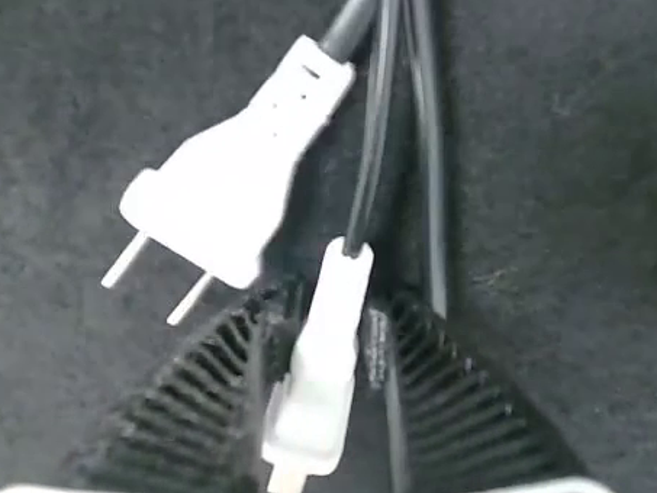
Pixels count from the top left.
Along the camera's viewing axis, the surface at (409, 476) is 0.086 m out.
The distance from the camera to the white plug at pixel (313, 380) is 0.117 m.
The camera sees the surface at (222, 470) at a depth of 0.088 m.
The surface at (466, 71) sits 0.099 m from the camera.
The segment joining the surface at (189, 427) and the surface at (211, 377) has a length of 0.010 m.
The estimated distance from the surface at (466, 71) to the white plug at pixel (313, 380) is 0.058 m.
